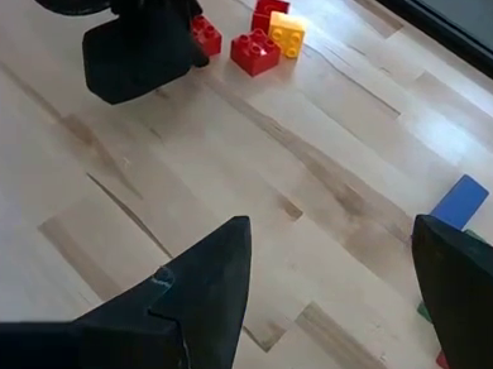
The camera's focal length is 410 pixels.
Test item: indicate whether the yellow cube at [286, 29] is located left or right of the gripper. Left for the yellow cube at [286, 29].
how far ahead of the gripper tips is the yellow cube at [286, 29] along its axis Something like 286mm.
